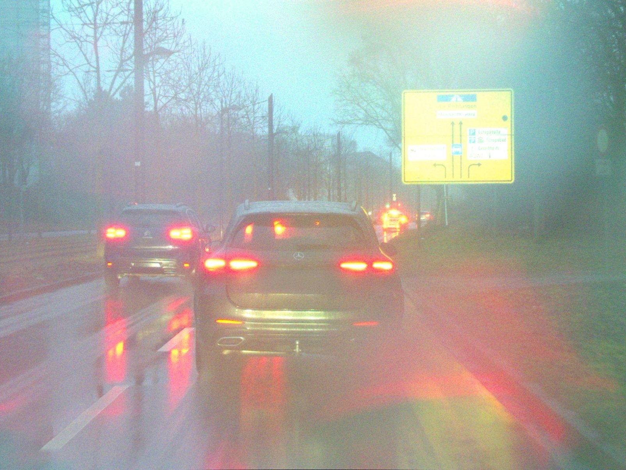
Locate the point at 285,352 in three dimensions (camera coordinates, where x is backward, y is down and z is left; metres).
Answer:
(-11.04, 0.96, 0.22)

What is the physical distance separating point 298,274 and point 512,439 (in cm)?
3202

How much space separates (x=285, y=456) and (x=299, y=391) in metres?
0.53

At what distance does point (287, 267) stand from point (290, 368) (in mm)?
822

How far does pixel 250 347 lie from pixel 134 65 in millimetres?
25331

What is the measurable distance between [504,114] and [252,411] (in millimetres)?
32148

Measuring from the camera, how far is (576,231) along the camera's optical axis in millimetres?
41666

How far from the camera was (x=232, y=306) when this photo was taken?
11.0 meters

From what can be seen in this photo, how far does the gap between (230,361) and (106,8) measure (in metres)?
26.1

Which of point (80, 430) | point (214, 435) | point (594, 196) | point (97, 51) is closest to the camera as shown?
point (80, 430)

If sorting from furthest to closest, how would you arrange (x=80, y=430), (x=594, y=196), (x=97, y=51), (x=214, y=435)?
(x=594, y=196) → (x=97, y=51) → (x=214, y=435) → (x=80, y=430)

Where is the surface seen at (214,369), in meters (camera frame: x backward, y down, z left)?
(-10.94, 1.09, 0.80)

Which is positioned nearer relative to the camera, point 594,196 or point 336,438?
point 336,438

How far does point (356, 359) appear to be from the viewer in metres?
10.9

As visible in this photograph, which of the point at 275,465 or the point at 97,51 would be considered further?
the point at 97,51

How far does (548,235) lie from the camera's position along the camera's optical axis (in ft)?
153

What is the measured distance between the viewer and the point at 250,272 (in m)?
11.0

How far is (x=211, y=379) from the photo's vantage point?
10975 mm

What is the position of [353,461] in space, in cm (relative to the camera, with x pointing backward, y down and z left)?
(-1097, 184, -33)

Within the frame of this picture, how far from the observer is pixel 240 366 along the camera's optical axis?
11032 mm

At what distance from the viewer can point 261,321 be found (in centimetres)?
1097

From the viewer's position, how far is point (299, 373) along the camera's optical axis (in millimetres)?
10940

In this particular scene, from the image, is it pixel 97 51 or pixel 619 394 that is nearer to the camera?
pixel 619 394
